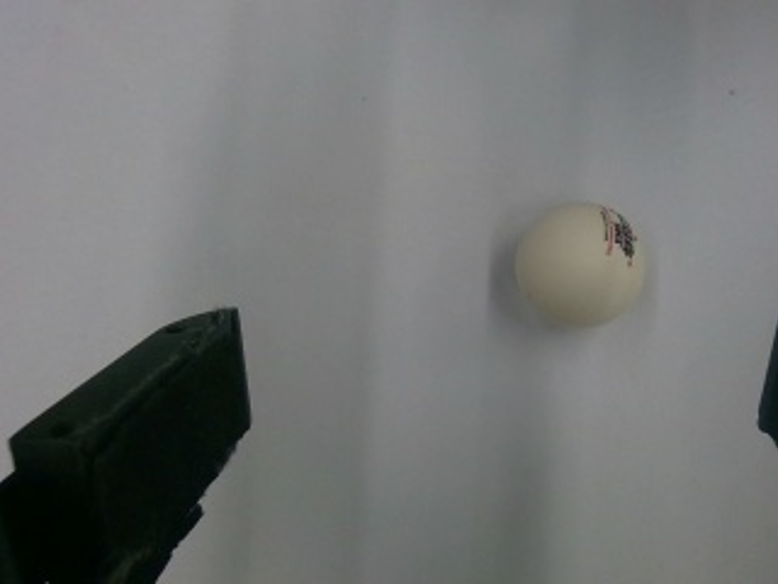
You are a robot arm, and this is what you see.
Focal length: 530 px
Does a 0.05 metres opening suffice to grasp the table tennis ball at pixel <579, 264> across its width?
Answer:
Yes.
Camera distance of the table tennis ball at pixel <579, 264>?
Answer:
0.15 metres.
